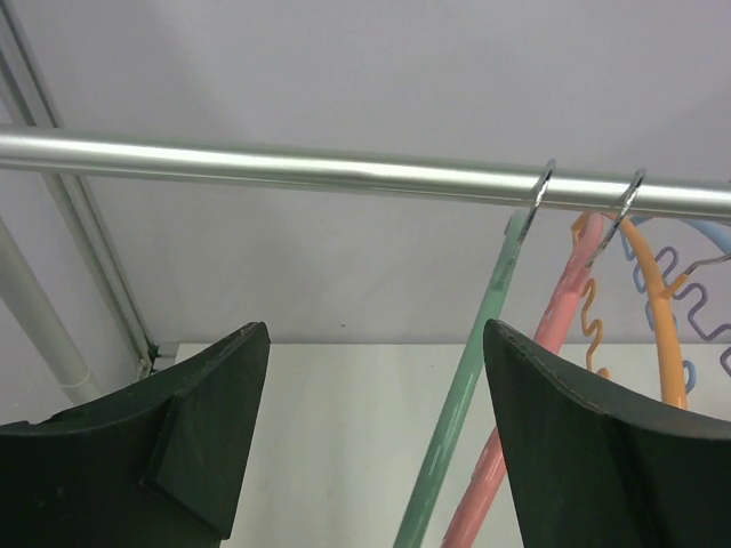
Operator: Work out which of the spot at 674,164 and the spot at 223,72 is closer to the camera.
Robot: It looks like the spot at 223,72 is nearer.
Operator: distance camera the spot at 366,328
Report lengths in mm.
Robot: 792 millimeters, roughly.
Operator: How far away from the viewer does the spot at 99,332 sit? Report lengths in mm.
Robot: Around 640 millimeters.
Operator: Please determine how far apart the spot at 223,72 and the spot at 99,332 are. Report lengths in mm.
Robot: Looks like 420 millimeters.
Operator: What distance separates the spot at 352,200 from the spot at 3,371? Report lengths in mm.
Robot: I'd say 427 millimeters.
Operator: which of the spot at 352,200 and the spot at 155,450 does the camera see from farther away
Robot: The spot at 352,200 is more distant.
Operator: For this image, determine the depth of the spot at 3,371. Report lengths in mm.
Robot: Depth: 448 millimeters.
